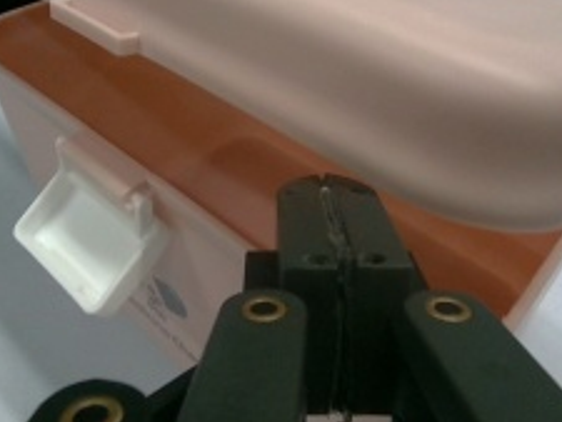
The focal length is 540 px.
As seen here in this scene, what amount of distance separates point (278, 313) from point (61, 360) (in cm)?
21.2

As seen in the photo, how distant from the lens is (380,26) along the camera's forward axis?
0.079m

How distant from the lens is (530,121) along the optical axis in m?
0.071

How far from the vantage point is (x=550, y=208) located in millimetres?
76

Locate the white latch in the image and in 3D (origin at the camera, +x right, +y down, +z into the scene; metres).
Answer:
(88, 240), at (-0.057, 0.009, 0.160)

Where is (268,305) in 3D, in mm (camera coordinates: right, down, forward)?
(-2, 12, 72)

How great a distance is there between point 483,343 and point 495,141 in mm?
27

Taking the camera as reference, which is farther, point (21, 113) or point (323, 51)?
point (21, 113)

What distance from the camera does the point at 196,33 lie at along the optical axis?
0.341 feet

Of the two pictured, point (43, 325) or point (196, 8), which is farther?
point (43, 325)

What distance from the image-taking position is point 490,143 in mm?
73

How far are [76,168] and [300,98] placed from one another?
9.2 cm

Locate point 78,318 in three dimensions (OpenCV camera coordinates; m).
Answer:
(-0.098, 0.052, 0.265)

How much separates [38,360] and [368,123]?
222 mm

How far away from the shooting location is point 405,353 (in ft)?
0.229

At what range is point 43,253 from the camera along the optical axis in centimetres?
16.4

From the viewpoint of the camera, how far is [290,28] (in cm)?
8.6

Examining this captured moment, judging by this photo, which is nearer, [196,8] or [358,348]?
[358,348]
